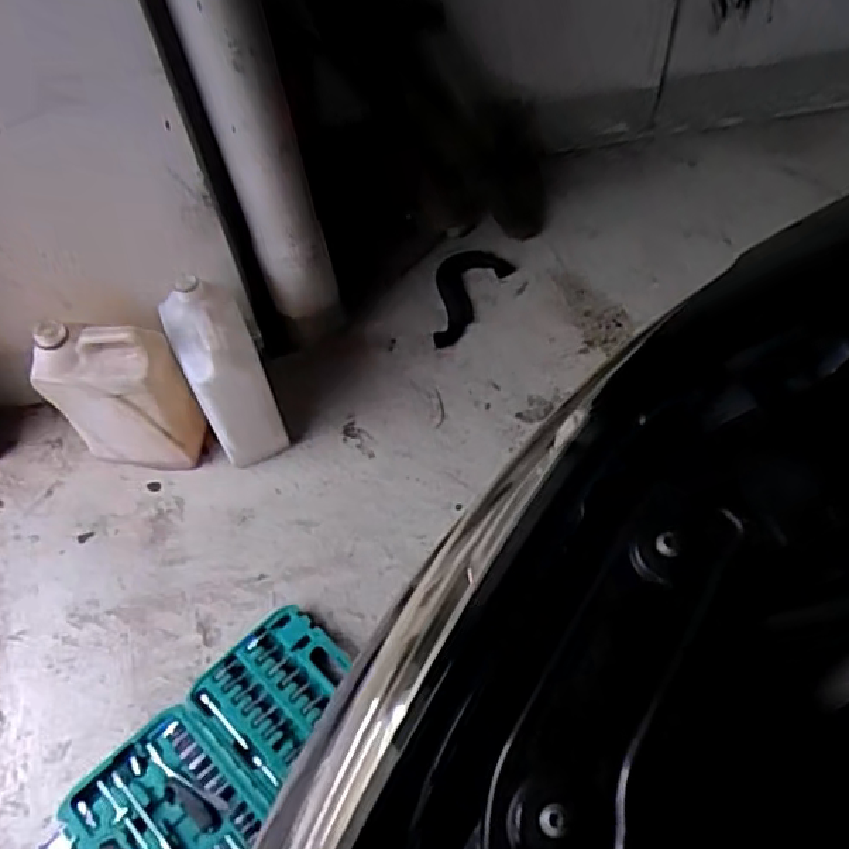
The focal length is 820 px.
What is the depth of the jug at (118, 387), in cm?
122.2
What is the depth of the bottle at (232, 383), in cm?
121.5
